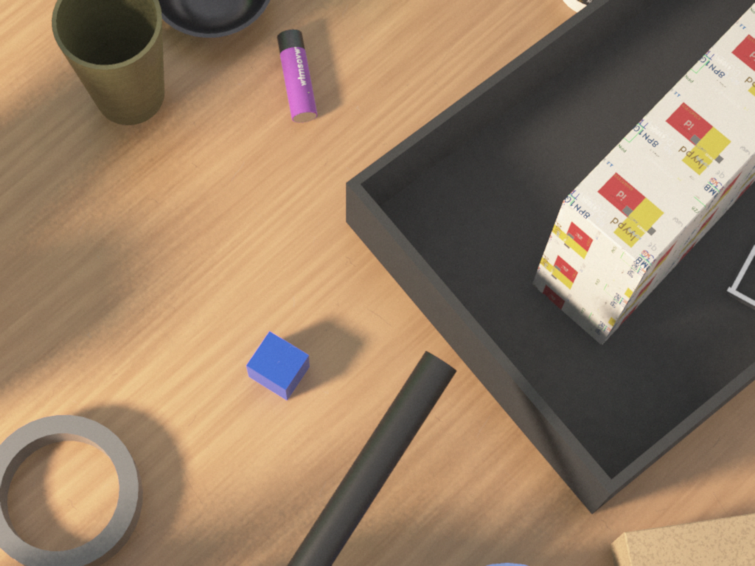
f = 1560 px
the depth at the cup at (112, 44)? (Unit: centimetres) Answer in a sentence. The z-distance from the camera to the cup at (112, 44) is 108.3cm.
How far is the battery at (296, 76) from me, looking through this camera? (Unit: centimetres) Answer in a sentence. Looking through the camera, the battery at (296, 76) is about 109.3cm away.
How far does the camera sit from pixel (71, 154)? (Unit: centimetres) Answer in a sentence. The distance between the lens and pixel (71, 154) is 109.1cm.
